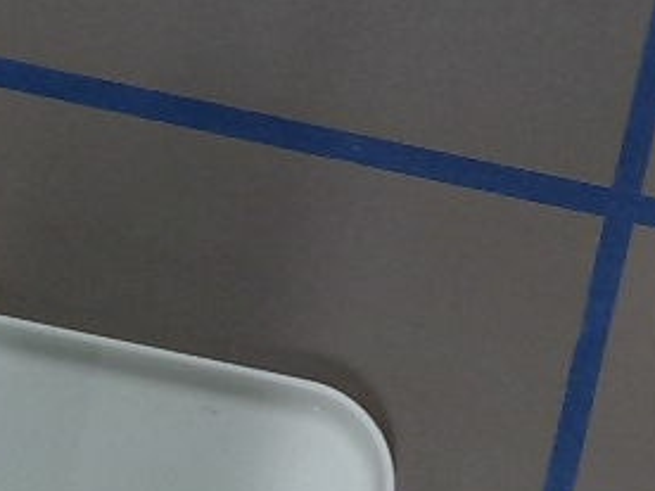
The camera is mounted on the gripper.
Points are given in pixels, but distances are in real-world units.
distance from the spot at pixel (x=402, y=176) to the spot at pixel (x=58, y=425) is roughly 14.5 centimetres
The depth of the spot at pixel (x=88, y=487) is 37.1 centimetres.
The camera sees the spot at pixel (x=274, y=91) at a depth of 37.9 centimetres.
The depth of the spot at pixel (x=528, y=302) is 37.5 centimetres.
